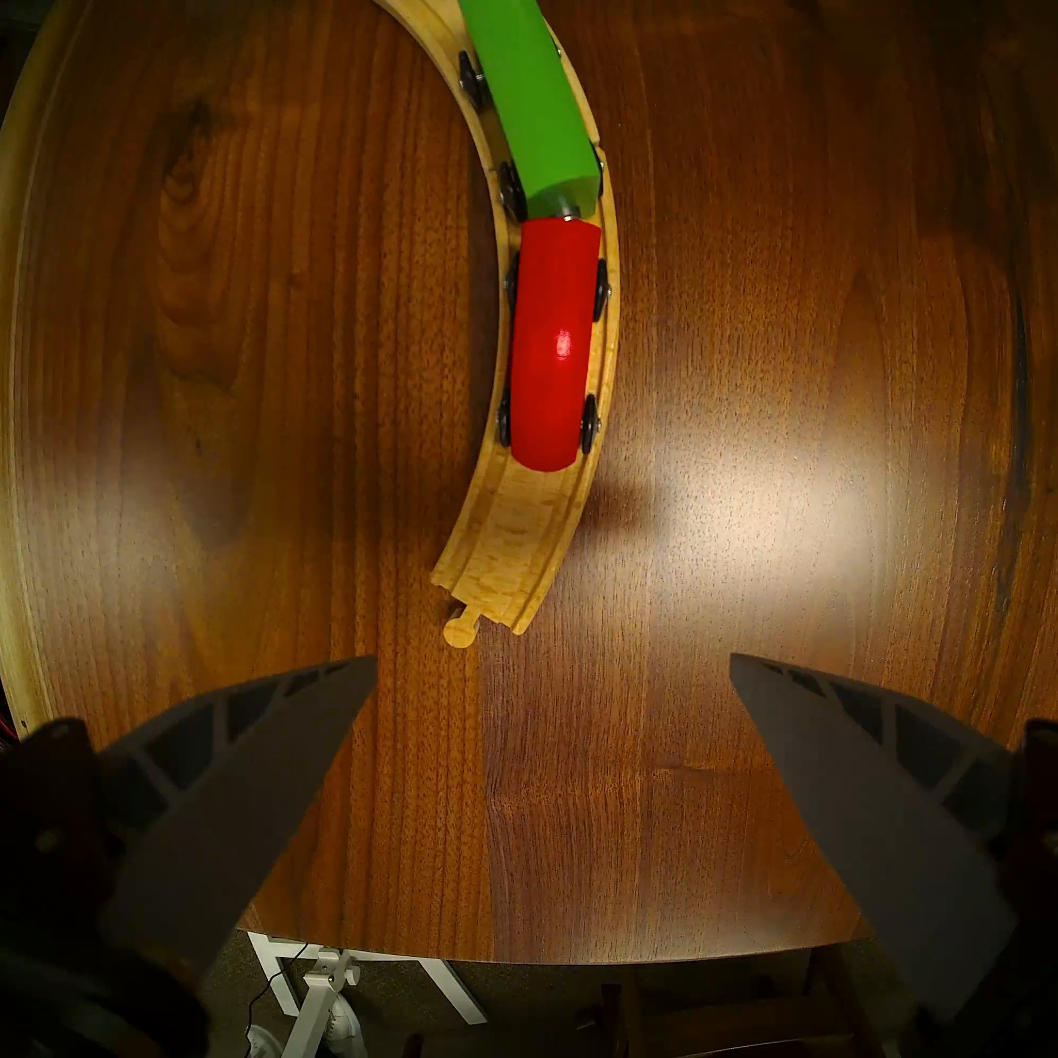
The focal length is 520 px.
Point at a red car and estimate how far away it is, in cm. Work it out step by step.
Position in the image: (554, 284)
Opposite edges: (545, 471), (562, 218)
Apparent size = sqrt((562 - 545)^2 + (471 - 218)^2) = 254 px
Real size: about 7.2 cm
Depth = focal length * real size / apparent size = 520 * 7.2 / 254 = 14.7 cm
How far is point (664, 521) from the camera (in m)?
0.192
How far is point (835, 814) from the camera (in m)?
0.075
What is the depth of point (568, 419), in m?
0.155
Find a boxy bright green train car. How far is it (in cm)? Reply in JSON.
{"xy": [517, 53], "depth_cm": 12.3}
